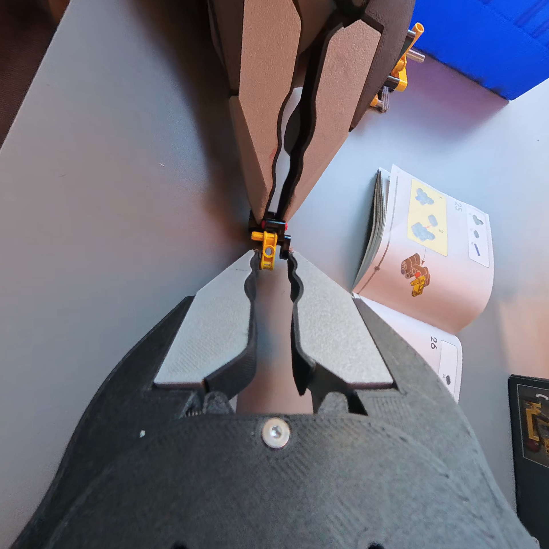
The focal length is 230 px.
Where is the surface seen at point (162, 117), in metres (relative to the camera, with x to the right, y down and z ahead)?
(-0.075, -0.106, 0.155)

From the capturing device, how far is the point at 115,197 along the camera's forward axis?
0.447 feet

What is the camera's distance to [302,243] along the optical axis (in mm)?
167

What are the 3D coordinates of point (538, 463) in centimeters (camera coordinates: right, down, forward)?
(19.2, 13.7, 16.8)

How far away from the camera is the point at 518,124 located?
11.50 inches

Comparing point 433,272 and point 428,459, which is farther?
point 433,272

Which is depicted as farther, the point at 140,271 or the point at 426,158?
the point at 426,158

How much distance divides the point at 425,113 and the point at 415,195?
127 millimetres

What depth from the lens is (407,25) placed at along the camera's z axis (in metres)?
0.108

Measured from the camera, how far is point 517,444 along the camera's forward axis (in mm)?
181

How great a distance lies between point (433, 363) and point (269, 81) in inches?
8.02

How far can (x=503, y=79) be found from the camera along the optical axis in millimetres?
274

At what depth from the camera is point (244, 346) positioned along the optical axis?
74mm

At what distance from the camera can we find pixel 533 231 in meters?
0.254

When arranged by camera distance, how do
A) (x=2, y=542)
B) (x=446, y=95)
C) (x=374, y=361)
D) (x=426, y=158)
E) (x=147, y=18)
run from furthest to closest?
(x=446, y=95), (x=426, y=158), (x=147, y=18), (x=2, y=542), (x=374, y=361)

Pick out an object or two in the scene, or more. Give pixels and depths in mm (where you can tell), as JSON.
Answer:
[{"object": "blue bin", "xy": [490, 44], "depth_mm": 245}, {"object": "yellow-black partial build", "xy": [401, 71], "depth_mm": 189}, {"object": "yellow connector", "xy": [268, 251]}]

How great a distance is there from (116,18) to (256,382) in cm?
26.3

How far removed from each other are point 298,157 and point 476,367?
21.9cm
